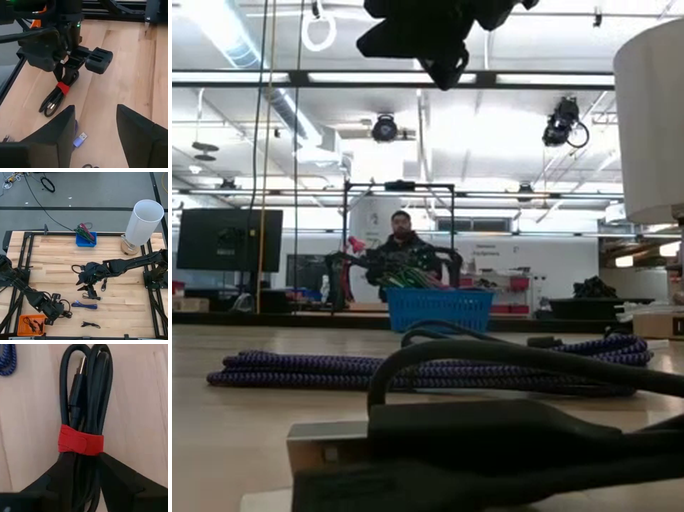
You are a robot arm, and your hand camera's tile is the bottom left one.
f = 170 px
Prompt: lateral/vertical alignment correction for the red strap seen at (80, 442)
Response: 0.2 inches to the left and 0.5 inches up should do it.

